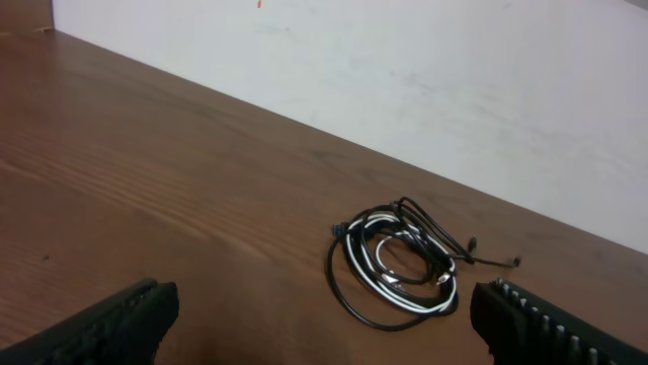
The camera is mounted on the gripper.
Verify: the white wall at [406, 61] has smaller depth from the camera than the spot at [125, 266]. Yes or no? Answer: No.
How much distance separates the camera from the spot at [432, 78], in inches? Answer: Around 21.8 in.
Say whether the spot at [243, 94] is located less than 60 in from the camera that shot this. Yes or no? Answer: Yes.
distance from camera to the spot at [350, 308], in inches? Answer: Around 11.9 in.
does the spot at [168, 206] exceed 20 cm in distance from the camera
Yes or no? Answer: Yes.
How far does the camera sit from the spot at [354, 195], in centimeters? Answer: Around 47.5 cm.
